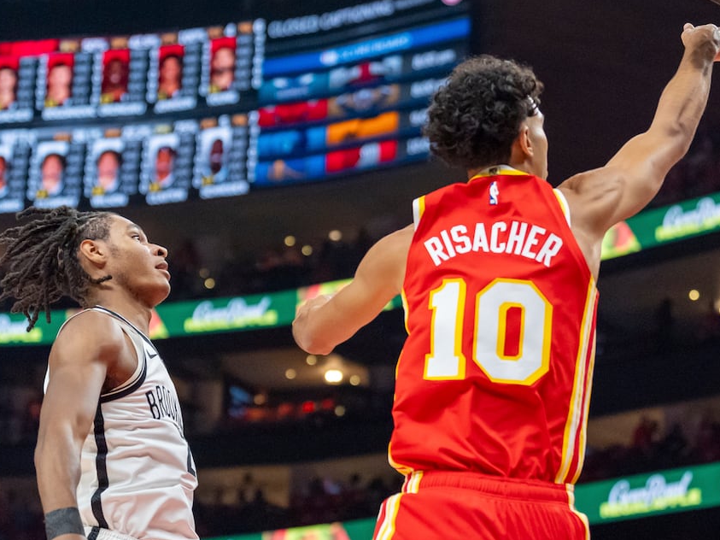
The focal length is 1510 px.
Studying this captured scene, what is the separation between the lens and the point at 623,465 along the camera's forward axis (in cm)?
2100

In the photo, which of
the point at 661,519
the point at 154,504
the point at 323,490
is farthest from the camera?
the point at 323,490

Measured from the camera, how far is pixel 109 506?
3.82m

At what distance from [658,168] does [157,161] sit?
923 inches

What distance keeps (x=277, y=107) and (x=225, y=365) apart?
5.30m

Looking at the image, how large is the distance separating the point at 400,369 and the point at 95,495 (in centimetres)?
94

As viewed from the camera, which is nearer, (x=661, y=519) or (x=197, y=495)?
(x=661, y=519)

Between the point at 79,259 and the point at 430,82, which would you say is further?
the point at 430,82

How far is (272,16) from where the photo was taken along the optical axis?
2680 cm

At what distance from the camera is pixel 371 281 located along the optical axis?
353 centimetres

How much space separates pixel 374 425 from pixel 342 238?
5.25 meters

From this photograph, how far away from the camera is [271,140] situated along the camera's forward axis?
86.1 feet

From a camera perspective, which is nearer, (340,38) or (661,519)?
(661,519)

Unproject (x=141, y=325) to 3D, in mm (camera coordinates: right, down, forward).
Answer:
(-600, 152, 4203)

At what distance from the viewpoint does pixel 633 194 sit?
3.47 m

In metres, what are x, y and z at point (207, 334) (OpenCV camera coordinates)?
(-2.59, 1.10, 26.01)

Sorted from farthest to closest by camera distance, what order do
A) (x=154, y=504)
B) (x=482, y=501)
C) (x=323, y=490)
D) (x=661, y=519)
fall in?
(x=323, y=490) → (x=661, y=519) → (x=154, y=504) → (x=482, y=501)

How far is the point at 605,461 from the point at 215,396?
370 inches

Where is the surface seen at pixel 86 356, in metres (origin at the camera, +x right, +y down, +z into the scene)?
(-0.68, 0.22, 3.82)

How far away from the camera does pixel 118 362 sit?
390 cm

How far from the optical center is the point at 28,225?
4.34 metres

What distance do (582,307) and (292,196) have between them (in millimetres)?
24539

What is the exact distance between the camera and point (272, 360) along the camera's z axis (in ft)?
93.5
